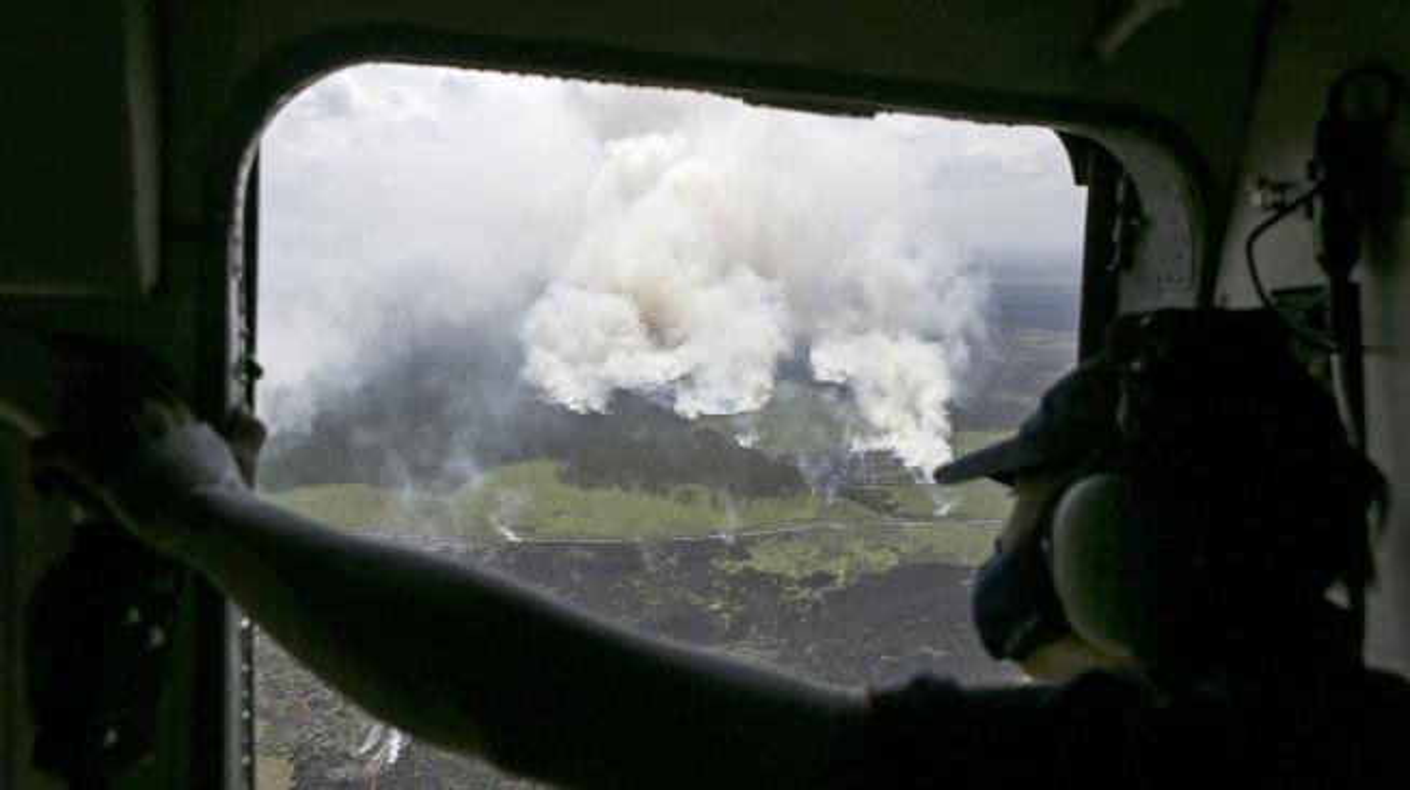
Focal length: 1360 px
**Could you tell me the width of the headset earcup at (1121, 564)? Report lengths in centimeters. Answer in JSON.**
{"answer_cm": 6.8}

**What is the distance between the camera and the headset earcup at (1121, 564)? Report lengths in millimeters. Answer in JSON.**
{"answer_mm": 671}

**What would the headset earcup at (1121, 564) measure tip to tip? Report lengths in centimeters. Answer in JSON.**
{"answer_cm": 9.5}

